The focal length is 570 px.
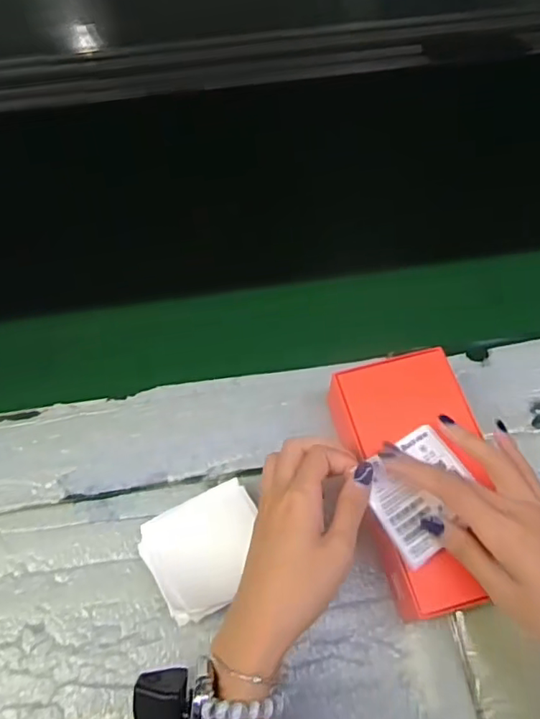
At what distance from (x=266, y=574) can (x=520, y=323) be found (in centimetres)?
70.7

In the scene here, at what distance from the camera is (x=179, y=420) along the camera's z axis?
47.6 cm

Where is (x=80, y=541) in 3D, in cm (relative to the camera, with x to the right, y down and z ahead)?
(-14.5, 14.0, 43.4)

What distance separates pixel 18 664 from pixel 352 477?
26.6 cm

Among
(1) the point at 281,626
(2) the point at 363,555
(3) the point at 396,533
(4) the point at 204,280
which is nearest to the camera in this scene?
(1) the point at 281,626

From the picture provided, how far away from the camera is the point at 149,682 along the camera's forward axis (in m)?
0.336

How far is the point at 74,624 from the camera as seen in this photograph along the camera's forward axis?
0.405 metres

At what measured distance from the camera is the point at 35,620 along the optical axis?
1.333 feet

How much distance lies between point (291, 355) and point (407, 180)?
32.7 centimetres

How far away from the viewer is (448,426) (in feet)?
1.269

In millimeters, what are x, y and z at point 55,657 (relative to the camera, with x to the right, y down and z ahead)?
(-150, 208, 396)

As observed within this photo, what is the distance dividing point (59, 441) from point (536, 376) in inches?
16.29

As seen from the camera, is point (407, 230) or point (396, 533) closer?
point (396, 533)

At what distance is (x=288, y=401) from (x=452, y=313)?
1.717 feet

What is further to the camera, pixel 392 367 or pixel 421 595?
pixel 392 367

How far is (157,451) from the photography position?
18.24 inches

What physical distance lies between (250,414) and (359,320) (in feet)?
1.610

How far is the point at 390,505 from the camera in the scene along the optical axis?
375 mm

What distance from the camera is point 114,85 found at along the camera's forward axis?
743 millimetres

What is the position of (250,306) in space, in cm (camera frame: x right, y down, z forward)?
(-3.2, -8.6, 90.8)

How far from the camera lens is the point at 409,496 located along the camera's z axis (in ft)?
1.256

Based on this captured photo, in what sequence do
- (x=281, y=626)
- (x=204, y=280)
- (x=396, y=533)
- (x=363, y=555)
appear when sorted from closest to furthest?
(x=281, y=626), (x=396, y=533), (x=363, y=555), (x=204, y=280)

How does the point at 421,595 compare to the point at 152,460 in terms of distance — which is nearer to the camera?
the point at 421,595
